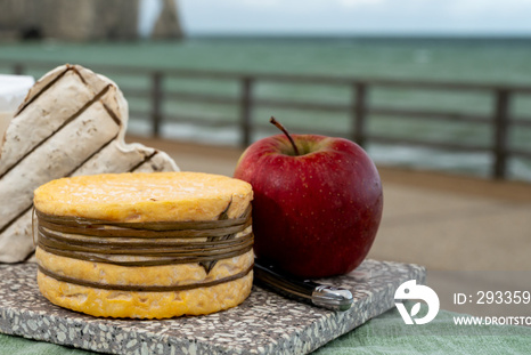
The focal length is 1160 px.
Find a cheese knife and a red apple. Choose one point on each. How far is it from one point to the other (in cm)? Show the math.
Cheese knife: at (302, 289), depth: about 63.3 cm
Red apple: at (311, 202), depth: about 65.5 cm
Difference in the image plane: about 4.6 cm
Depth difference = 65.5 - 63.3 = 2.2 cm
Distance = sqrt(difference in the image plane^2 + depth difference^2) = sqrt(4.6^2 + 2.2^2) = 5.1 cm
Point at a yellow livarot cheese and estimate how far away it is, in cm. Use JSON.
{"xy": [135, 271], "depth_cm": 59.5}
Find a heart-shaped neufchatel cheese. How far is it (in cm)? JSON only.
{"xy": [58, 150], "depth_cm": 70.1}
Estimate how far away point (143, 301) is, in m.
0.598
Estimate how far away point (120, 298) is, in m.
0.598
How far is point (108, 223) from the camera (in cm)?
58.9
